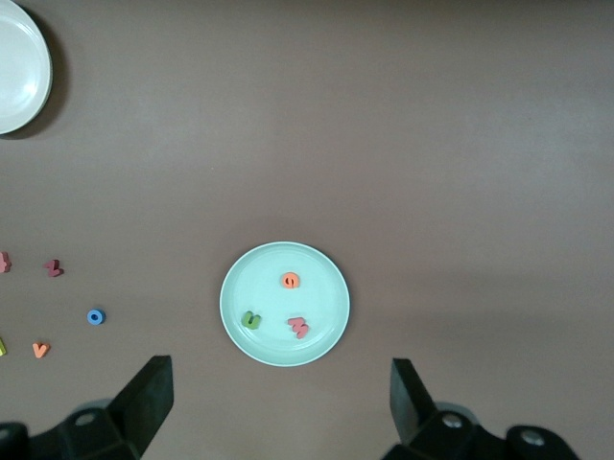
**Placing a thin print of this photo face down on a lightbox and looking down through the paper, which side would the cream-white plate near (24, 52) appear on: right or left?**
Right.

**Which side, left or right, should the arm veer to avoid clipping the cream-white plate near (24, 52)?**
Right.

